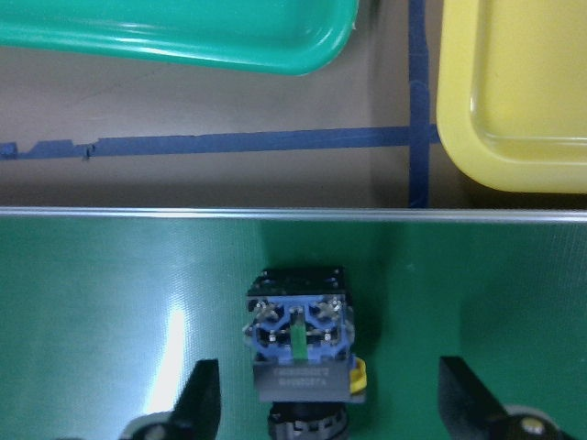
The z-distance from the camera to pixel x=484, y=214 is 6.2 in.
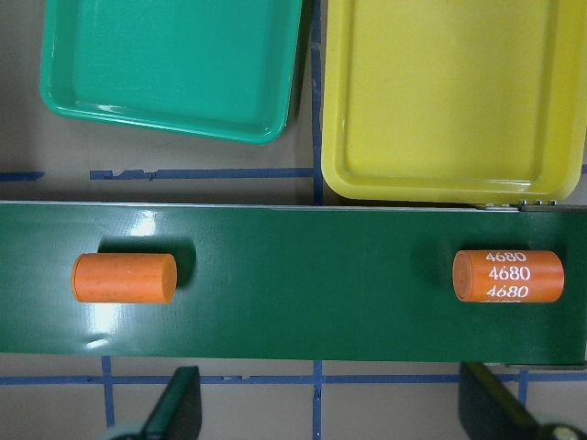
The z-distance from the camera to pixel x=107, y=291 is 14.9 in.
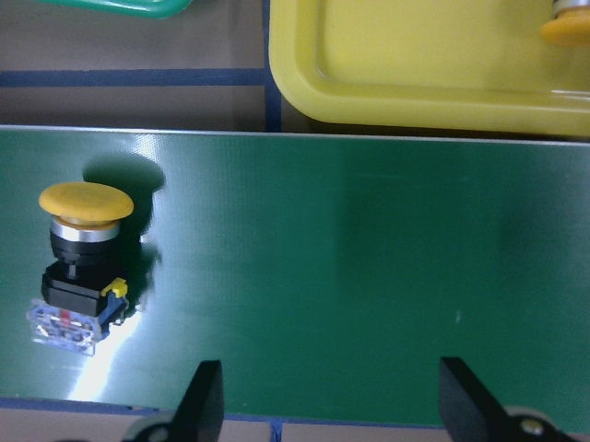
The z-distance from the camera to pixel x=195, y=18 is 10.1 in.
